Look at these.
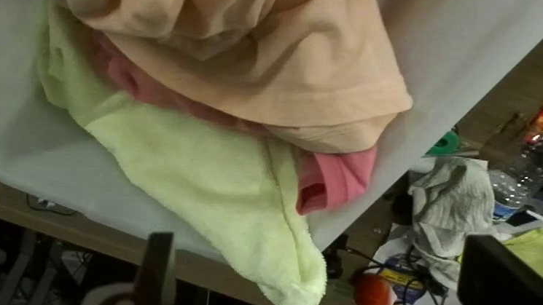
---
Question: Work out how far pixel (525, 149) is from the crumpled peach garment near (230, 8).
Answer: 63 cm

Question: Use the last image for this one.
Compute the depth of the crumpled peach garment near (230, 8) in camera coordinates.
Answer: 25 cm

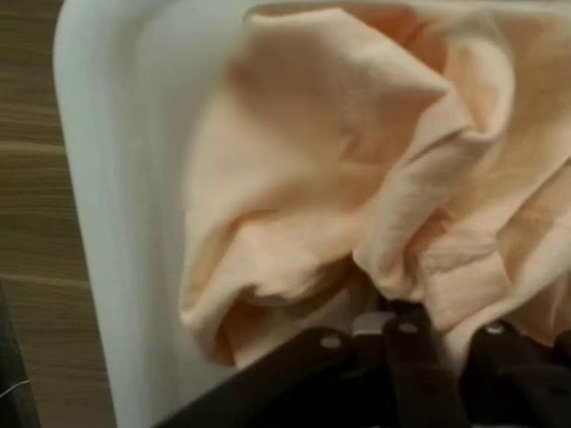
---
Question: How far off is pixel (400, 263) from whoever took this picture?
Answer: 14 cm

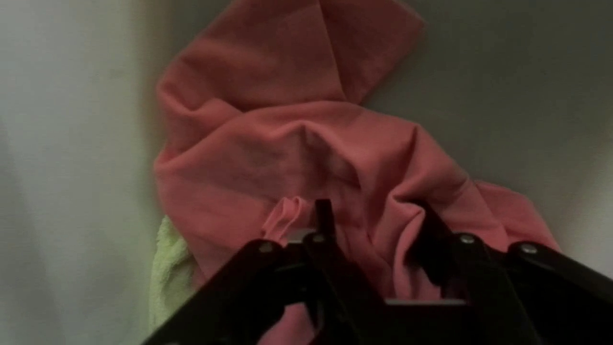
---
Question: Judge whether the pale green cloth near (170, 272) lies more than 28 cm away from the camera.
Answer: Nope

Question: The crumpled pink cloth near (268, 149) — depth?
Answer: 15 cm

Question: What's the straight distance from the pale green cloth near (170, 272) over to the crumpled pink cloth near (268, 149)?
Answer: 10 cm

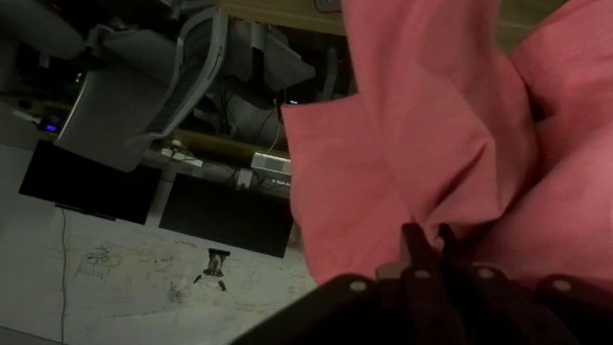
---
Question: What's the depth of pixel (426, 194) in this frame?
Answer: 15 cm

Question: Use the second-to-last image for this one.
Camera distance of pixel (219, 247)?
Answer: 17 cm

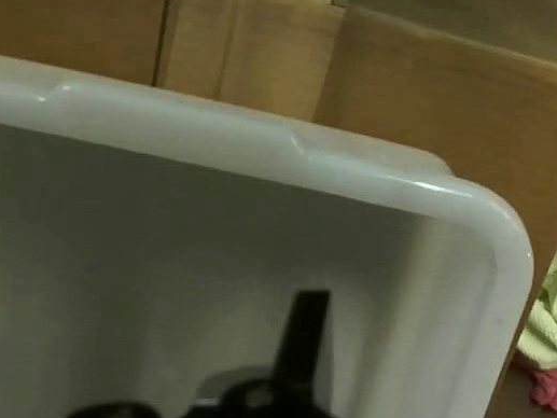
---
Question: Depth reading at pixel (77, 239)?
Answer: 40 cm

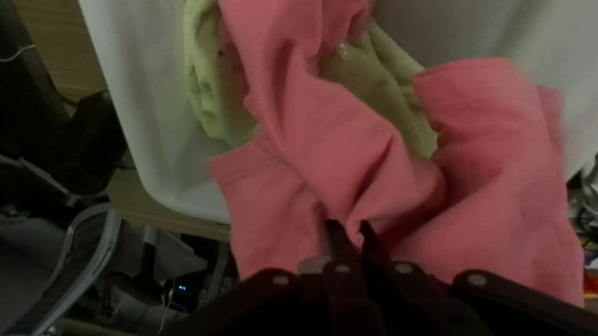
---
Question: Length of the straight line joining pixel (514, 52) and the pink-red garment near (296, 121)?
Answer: 21 cm

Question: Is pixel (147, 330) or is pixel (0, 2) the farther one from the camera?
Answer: Pixel (147, 330)

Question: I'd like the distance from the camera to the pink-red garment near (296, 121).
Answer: 16 cm

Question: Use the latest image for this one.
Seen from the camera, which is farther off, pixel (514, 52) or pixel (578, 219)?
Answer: Pixel (578, 219)

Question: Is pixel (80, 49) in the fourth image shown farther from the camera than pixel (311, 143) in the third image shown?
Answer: Yep

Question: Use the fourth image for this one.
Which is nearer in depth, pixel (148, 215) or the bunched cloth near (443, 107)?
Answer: The bunched cloth near (443, 107)

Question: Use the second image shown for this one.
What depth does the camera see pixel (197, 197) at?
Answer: 15 cm

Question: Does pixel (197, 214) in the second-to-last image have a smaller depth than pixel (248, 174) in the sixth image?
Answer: Nope

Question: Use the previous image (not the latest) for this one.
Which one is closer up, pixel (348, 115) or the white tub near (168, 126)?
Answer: The white tub near (168, 126)

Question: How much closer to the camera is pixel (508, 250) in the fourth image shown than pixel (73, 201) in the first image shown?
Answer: 26 cm

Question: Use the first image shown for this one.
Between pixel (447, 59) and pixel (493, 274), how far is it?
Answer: 17 cm

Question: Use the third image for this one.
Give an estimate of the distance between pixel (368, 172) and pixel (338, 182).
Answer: 2 cm

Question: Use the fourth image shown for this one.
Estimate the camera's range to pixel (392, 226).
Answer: 16 cm

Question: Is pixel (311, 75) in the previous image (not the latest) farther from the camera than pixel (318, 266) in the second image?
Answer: Yep

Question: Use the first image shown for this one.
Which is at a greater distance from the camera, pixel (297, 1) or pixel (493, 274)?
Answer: Pixel (297, 1)

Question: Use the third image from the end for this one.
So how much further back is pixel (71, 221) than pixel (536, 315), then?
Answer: 322 cm

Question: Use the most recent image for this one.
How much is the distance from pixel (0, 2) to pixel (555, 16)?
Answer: 189 cm

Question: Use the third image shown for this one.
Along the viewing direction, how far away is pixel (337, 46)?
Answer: 15 cm

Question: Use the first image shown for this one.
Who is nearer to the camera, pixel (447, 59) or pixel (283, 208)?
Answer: Pixel (447, 59)

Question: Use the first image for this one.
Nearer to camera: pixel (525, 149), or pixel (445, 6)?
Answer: Pixel (445, 6)

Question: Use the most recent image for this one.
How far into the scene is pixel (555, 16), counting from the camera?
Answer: 28 cm

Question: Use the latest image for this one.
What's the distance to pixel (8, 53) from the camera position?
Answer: 180 cm

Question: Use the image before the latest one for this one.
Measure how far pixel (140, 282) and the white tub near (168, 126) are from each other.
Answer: 16 cm

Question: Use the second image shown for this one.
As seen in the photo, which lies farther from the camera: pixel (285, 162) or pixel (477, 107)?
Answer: Pixel (285, 162)

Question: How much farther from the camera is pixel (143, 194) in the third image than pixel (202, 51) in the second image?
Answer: 3 cm

